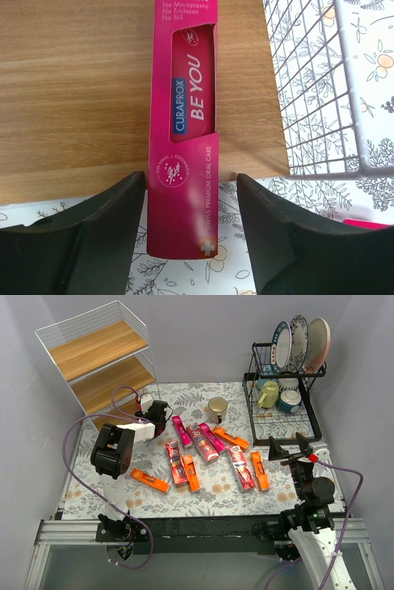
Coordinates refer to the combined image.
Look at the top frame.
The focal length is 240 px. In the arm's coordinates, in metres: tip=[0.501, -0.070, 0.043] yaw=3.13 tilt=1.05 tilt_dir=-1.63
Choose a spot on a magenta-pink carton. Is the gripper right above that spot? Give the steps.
Magenta-pink carton: at (183, 122)
Where the gripper would land: (189, 178)
Offset right in the image ≈ -0.004 m
Offset up in the image ≈ 0.030 m
Image right, in the arm's axes = (cos(yaw), sin(yaw)) = (cos(3.13), sin(3.13)) = (-1.000, 0.012)
Image up, in the arm's axes = (-sin(yaw), cos(yaw)) = (-0.012, -1.000)
Move = offset right · image right + offset up · image up = -0.004 · (-1.000, 0.012) + 0.030 · (-0.012, -1.000) = (0.004, -0.030) m
Target = tip + move = (0.501, -0.070) + (0.004, -0.030) = (0.505, -0.100) m
Length of the move = √(0.004² + (-0.030)²) = 0.030 m
Lined up (within 0.02 m)? 0.030 ≥ 0.02, so no
